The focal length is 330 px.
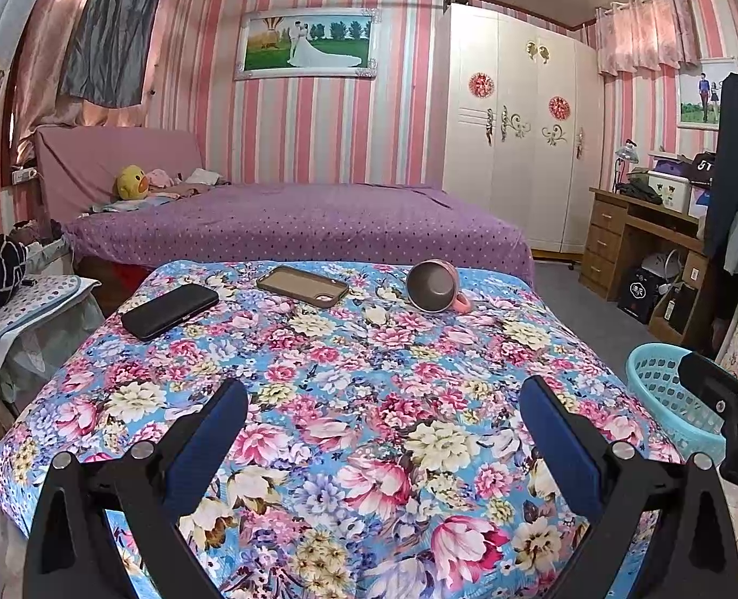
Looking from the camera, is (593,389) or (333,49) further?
(333,49)

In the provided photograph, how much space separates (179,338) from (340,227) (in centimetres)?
84.2

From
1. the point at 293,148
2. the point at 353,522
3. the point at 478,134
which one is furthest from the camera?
the point at 293,148

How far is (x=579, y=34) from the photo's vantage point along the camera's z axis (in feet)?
6.99

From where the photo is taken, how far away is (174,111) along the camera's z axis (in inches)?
88.51

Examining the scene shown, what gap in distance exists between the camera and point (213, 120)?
258.9 centimetres

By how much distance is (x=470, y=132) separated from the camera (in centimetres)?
223.8

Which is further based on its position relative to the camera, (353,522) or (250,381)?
(250,381)

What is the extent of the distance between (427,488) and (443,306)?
307 millimetres

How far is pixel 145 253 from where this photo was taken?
3.600ft

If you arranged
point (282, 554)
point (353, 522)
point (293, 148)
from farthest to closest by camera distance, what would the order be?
point (293, 148), point (353, 522), point (282, 554)

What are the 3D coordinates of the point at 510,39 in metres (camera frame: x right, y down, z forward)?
(1.131, -2.115, 1.910)

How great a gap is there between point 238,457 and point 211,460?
0.19 meters

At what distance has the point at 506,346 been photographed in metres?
0.41

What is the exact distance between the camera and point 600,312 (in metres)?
1.70

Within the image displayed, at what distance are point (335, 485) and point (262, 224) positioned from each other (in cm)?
105.9

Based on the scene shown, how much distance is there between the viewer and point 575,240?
8.517 ft

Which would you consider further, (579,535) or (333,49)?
(333,49)

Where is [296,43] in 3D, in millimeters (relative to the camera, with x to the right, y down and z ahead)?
(-691, -2330, 2345)

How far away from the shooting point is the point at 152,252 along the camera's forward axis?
1.10 meters

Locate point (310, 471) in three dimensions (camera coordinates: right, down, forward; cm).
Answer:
(-4.6, 13.3, 23.2)

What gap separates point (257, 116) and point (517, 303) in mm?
2991

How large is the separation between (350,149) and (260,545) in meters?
3.06
